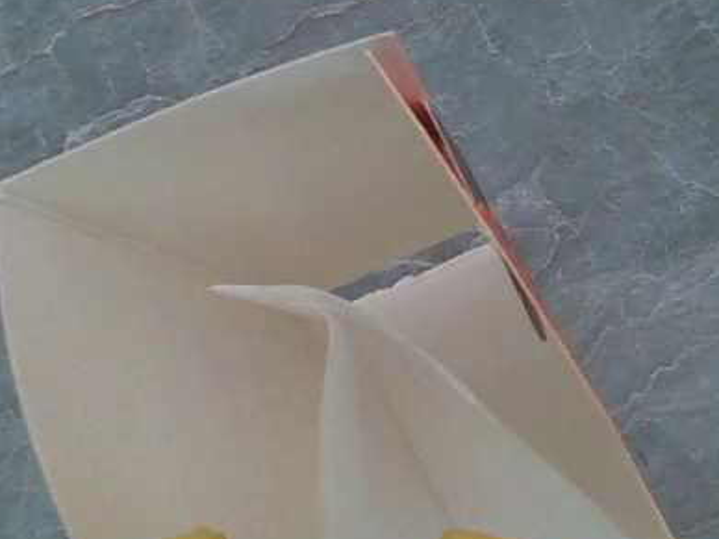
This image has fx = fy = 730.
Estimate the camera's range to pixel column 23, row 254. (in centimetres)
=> 8.9 centimeters
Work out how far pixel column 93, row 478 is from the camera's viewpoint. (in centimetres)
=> 8.8 centimeters
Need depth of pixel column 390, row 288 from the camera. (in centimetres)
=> 20.1 centimeters
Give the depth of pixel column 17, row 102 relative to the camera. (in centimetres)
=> 24.3 centimeters
